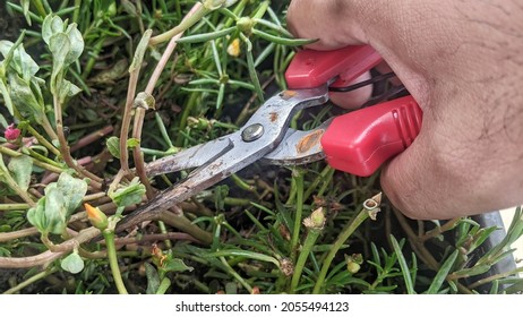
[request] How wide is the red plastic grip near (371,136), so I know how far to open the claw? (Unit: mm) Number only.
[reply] 23
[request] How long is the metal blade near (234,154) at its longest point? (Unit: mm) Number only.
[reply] 101
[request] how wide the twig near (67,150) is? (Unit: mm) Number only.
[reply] 3
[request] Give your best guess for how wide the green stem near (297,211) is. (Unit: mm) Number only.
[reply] 3
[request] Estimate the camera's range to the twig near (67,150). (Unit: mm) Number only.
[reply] 395
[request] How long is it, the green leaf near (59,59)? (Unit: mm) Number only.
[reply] 22
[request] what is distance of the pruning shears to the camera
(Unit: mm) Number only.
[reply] 414
